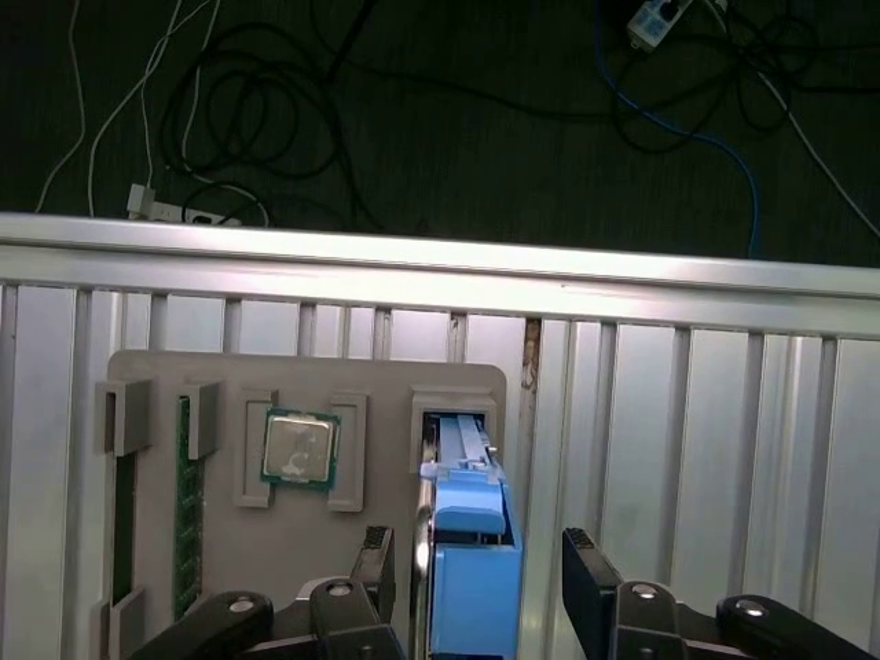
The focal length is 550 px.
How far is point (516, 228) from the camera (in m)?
1.12
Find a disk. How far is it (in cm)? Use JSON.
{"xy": [468, 528], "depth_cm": 12.9}
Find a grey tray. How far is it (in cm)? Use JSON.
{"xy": [153, 378], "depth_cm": 28.1}
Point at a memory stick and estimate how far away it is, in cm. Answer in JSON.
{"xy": [186, 502], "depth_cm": 26.4}
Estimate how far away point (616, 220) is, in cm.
112.4
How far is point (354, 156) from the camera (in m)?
1.12
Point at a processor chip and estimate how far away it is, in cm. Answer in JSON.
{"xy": [300, 448], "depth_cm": 27.1}
